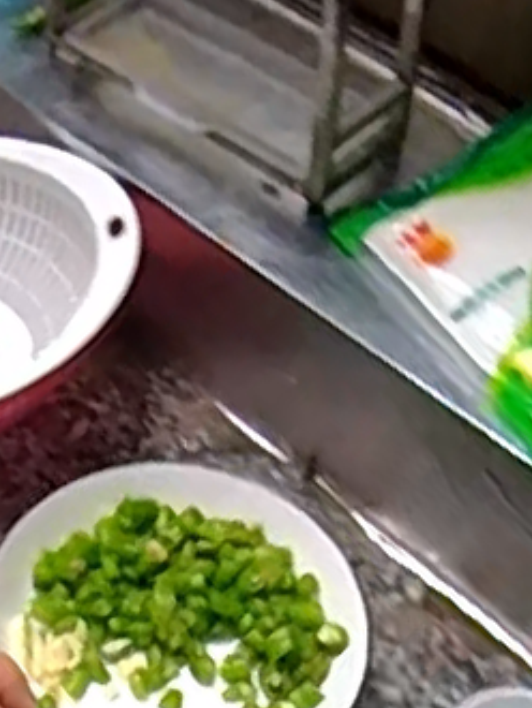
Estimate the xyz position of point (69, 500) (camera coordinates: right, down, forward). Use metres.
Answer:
(-0.096, 0.071, 0.604)

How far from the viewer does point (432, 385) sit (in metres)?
0.655

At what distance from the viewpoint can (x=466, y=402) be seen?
64.7 cm

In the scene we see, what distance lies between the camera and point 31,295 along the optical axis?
78.9cm

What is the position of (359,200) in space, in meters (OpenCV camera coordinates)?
(0.052, -0.086, 0.731)

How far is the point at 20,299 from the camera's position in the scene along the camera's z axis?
0.809 m

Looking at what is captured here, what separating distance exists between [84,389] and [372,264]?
20.3cm

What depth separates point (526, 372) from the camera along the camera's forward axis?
2.109 feet

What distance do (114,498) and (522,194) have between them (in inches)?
10.88

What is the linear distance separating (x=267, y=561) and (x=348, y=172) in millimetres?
235

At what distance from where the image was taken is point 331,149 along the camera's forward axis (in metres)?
0.685

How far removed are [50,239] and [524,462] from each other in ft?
1.090

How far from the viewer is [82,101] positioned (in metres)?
0.772

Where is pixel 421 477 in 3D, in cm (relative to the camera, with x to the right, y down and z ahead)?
(8.9, 7.2, 73.6)

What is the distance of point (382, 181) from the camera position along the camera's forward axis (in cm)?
74.9

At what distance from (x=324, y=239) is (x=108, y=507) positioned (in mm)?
209

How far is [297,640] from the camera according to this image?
1.866ft

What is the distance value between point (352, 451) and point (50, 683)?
0.870ft
